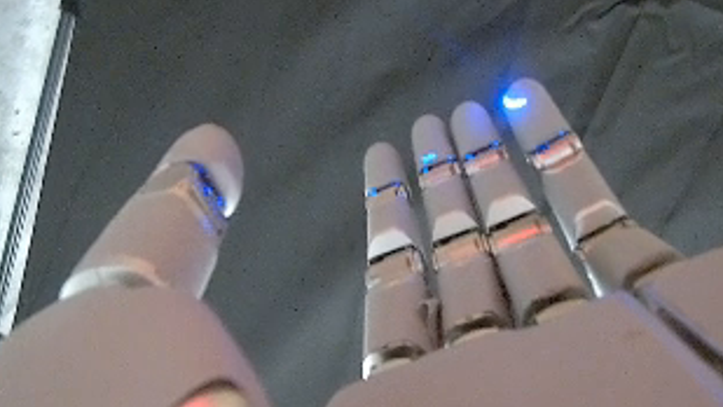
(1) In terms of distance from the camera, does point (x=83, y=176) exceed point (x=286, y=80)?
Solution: Yep.
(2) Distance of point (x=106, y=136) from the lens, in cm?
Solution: Looks like 81.5 cm.
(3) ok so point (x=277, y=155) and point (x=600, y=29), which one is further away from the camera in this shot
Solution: I'd go with point (x=277, y=155).
